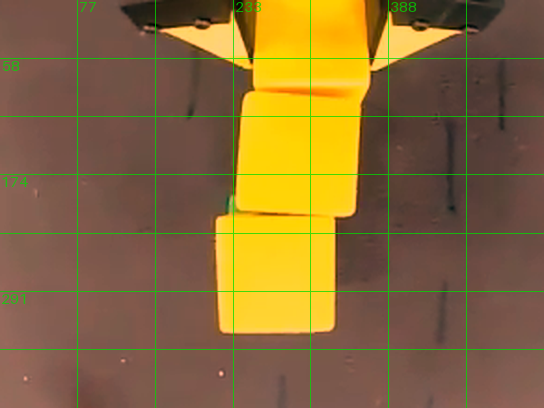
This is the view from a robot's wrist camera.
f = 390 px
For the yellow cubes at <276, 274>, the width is 3 centimeters.
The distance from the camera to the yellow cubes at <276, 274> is 10 centimeters.
